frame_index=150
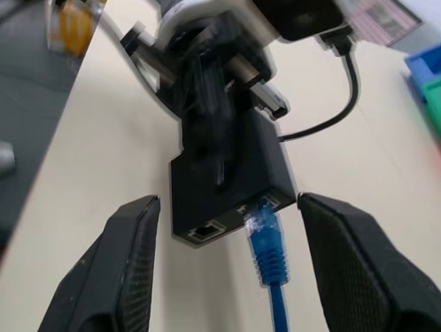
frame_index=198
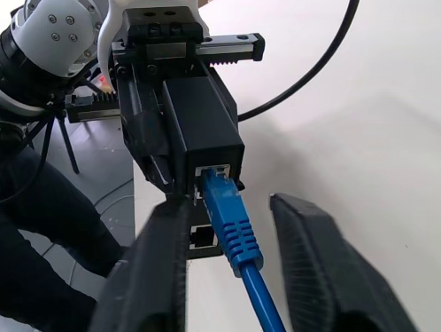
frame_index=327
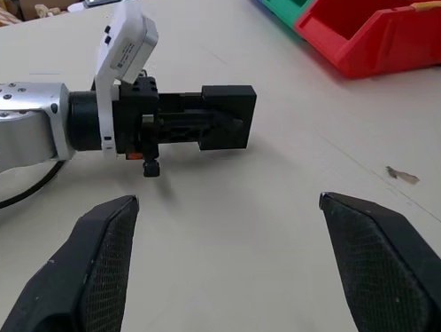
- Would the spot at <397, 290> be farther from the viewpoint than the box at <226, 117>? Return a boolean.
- False
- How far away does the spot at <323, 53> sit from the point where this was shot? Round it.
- 46 cm.
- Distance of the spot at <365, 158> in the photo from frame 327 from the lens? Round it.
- 34 cm.
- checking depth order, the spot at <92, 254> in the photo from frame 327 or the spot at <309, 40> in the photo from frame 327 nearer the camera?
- The spot at <92, 254> in the photo from frame 327.
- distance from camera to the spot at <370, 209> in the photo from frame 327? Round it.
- 8 cm.
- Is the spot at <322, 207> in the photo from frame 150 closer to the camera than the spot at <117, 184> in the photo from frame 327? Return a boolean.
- True
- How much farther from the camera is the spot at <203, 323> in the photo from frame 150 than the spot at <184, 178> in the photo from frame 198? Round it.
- 10 cm.
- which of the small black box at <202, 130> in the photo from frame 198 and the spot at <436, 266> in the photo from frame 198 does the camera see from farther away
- The spot at <436, 266> in the photo from frame 198.
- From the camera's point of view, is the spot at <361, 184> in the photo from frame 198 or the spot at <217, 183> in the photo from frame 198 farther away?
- The spot at <361, 184> in the photo from frame 198.
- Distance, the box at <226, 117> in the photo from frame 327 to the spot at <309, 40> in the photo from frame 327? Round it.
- 25 cm.
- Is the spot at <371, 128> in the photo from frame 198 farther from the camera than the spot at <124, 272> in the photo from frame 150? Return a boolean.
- True
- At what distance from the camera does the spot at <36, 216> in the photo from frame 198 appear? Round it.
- 69 cm.
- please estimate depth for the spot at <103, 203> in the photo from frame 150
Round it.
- 25 cm.
